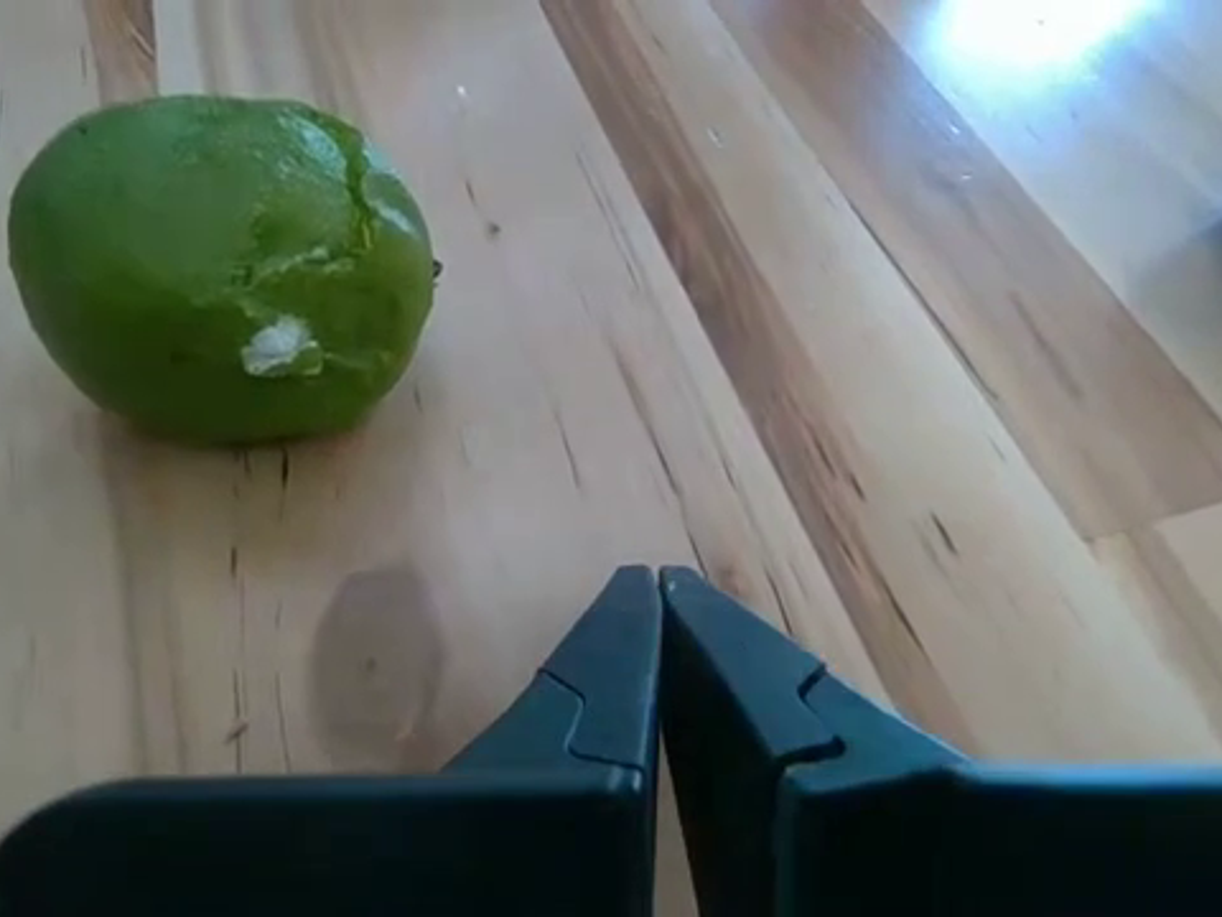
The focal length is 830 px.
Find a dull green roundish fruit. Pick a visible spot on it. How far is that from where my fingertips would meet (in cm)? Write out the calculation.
Where the fingertips would meet: at (669, 604), depth ≈ 10.9 cm
Dull green roundish fruit: at (222, 261), depth ≈ 10.2 cm
Ahead = object depth - fingertip depth = 10.2 - 10.9 = -0.7 cm
Right of the fingertips ≈ -5.6 cm
Down from the fingertips ≈ -4.3 cm
Straight-line distance = sqrt(ahead^2 + right^2 + down^2) = sqrt((-0.7)^2 + (-5.6)^2 + (-4.3)^2) = 7.1 cm
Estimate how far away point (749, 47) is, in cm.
20.4
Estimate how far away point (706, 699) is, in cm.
7.8
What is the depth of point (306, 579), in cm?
11.6
